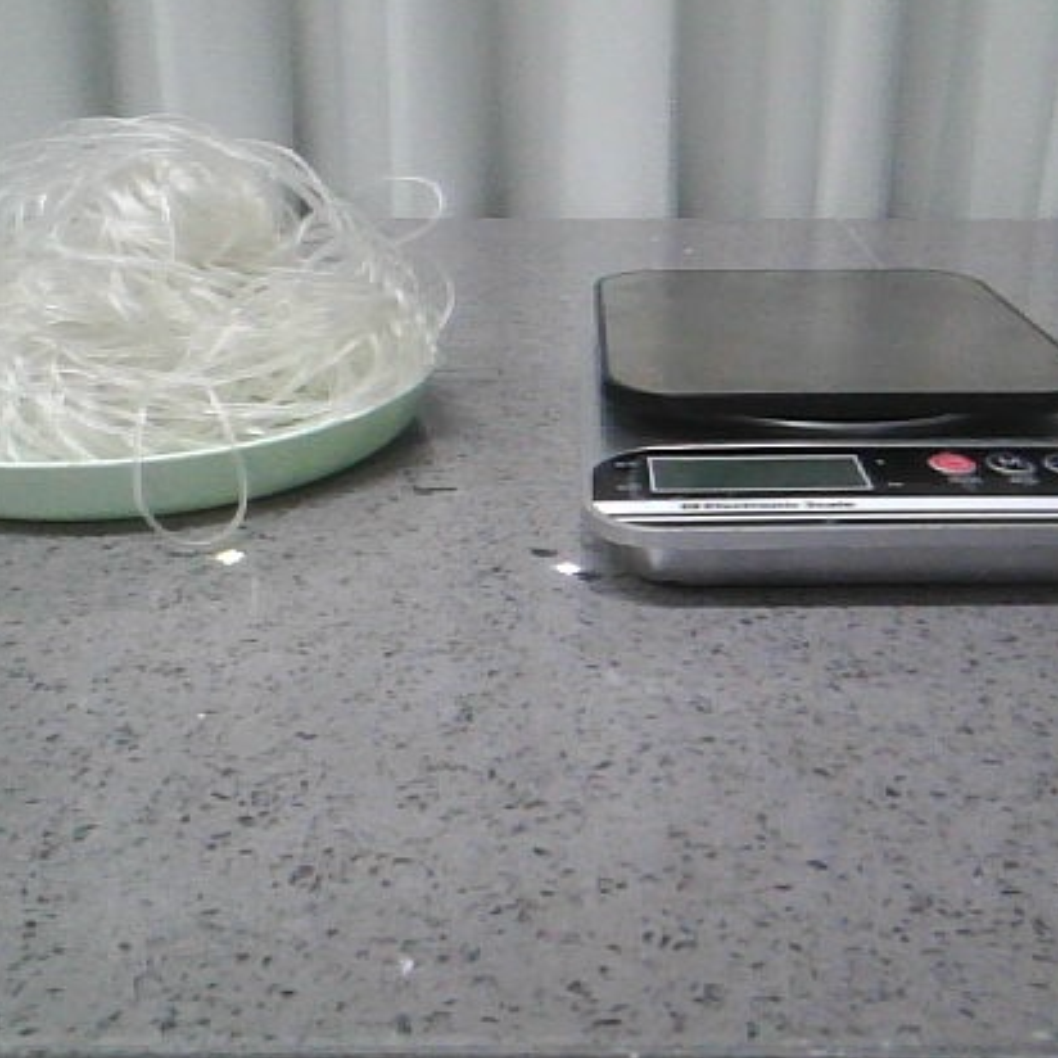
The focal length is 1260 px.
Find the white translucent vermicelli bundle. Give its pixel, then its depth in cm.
(129, 288), 34.3 cm
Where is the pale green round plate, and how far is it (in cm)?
(73, 442), 34.4 cm
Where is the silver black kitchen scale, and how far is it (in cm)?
(825, 427), 34.3 cm
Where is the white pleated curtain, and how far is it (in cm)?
(537, 78), 80.4 cm
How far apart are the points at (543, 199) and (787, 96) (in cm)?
16.7
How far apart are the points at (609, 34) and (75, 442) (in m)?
0.494
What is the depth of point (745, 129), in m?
0.820
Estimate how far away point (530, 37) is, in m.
0.797
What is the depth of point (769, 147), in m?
0.814
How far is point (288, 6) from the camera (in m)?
0.781
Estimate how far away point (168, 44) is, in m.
0.729
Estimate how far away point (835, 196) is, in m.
0.757
